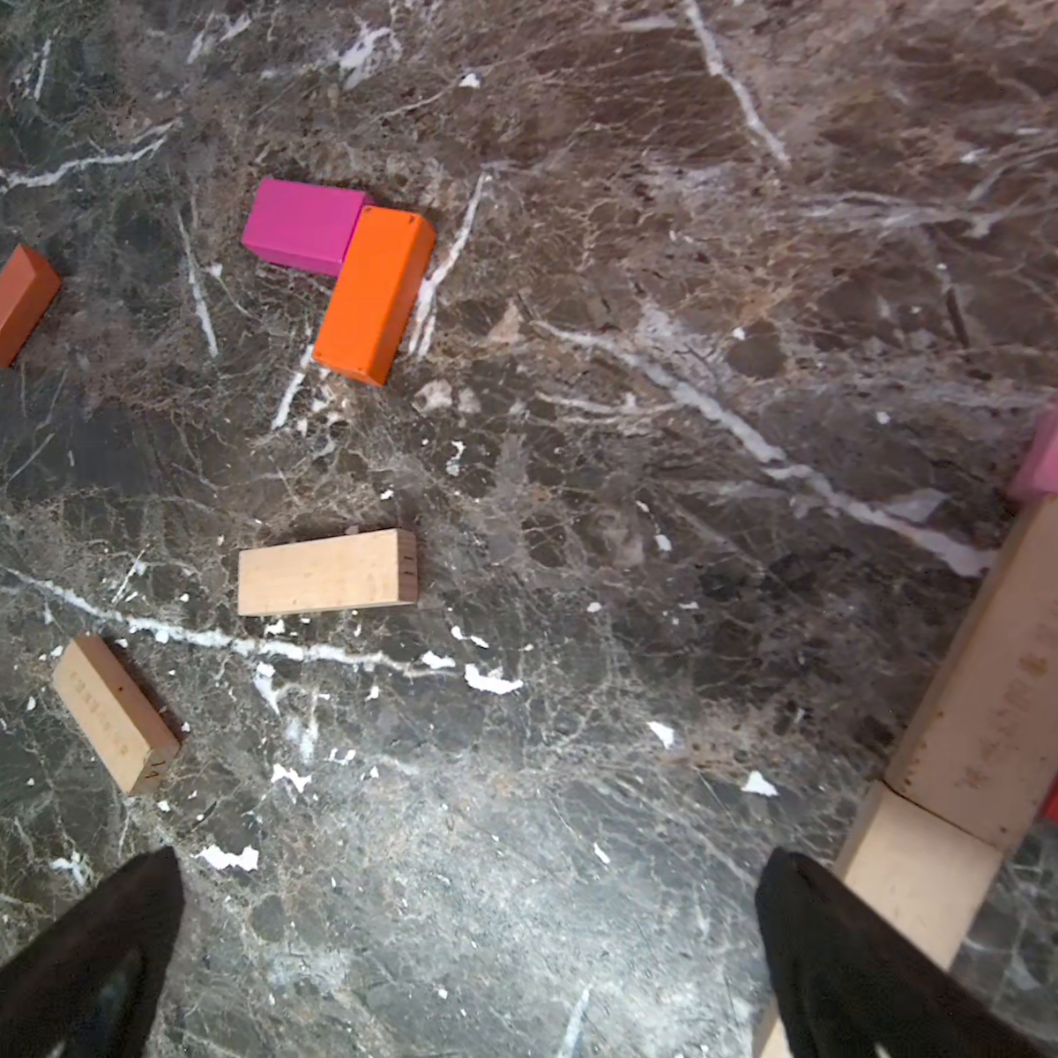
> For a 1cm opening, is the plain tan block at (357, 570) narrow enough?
no
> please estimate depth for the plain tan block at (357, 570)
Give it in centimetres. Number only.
21.8
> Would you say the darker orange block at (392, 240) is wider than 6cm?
no
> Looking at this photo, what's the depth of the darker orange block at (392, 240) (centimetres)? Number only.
22.8
